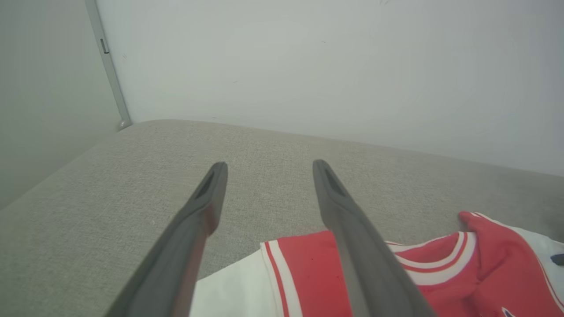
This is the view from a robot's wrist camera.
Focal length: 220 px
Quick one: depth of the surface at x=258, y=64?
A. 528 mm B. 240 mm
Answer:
A.
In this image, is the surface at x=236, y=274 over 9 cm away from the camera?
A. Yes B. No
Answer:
A.
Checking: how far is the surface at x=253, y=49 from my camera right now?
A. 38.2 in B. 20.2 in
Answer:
B.
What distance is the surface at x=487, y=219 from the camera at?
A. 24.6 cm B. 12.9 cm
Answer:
A.
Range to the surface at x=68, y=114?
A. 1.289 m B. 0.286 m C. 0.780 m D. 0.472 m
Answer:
D.
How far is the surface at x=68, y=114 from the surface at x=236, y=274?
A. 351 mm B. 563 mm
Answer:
B.
